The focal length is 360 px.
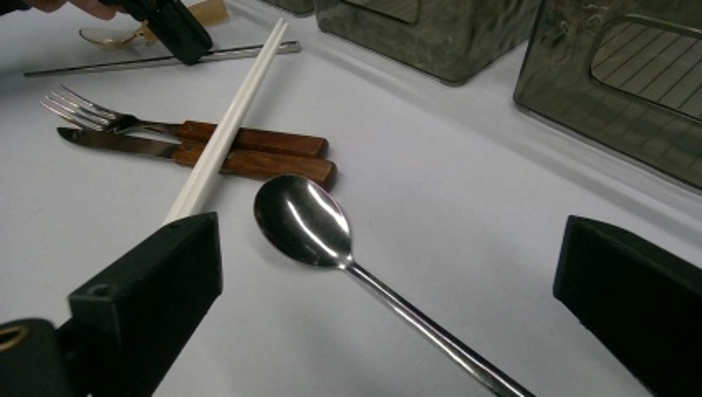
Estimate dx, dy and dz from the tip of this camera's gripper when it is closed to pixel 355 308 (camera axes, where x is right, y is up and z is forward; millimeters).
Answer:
(-7, -37, 30)

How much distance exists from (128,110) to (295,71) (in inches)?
4.87

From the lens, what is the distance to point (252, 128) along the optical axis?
209mm

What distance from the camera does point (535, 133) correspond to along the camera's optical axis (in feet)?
0.643

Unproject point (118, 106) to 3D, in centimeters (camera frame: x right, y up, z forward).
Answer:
(-17.1, 6.8, 26.3)

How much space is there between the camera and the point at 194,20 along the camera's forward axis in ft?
0.907

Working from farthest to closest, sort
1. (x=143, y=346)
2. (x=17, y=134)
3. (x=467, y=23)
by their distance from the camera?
1. (x=17, y=134)
2. (x=467, y=23)
3. (x=143, y=346)

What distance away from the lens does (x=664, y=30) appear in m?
0.138

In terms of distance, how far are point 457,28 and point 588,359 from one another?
6.93 inches

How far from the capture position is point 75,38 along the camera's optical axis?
355 mm

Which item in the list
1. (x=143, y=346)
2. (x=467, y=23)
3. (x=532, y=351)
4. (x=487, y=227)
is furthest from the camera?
(x=467, y=23)

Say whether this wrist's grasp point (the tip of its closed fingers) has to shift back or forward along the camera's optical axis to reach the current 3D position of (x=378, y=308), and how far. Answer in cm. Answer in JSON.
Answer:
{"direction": "forward", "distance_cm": 2.9}

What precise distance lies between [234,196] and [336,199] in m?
0.055

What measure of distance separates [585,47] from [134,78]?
1.014 ft

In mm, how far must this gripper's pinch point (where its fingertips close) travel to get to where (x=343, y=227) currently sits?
54

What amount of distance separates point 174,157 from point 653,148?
244mm

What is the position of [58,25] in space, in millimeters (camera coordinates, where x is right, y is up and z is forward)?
(-314, 186, 385)

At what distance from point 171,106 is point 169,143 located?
0.056 metres

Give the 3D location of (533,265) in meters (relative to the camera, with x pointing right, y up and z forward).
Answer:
(0.074, -0.027, 0.146)

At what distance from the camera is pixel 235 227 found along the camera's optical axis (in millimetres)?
176

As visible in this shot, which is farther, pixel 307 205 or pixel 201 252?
pixel 307 205

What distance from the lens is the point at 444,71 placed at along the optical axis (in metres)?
0.229

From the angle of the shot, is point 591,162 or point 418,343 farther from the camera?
point 591,162

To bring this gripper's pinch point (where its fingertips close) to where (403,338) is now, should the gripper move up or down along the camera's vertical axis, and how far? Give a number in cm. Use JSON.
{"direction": "down", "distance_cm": 4.5}

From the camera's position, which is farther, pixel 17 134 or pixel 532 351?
pixel 17 134

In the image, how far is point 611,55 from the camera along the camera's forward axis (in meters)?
0.158

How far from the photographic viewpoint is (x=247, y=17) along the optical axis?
0.344 m
